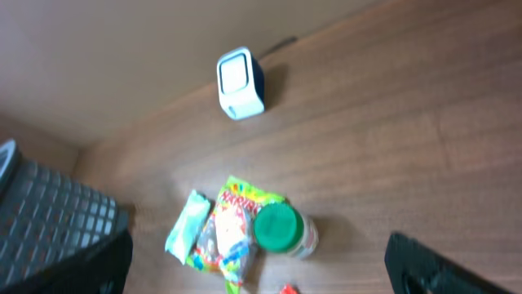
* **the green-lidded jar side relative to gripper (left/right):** Right.
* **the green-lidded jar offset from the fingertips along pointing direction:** 7.5 inches.
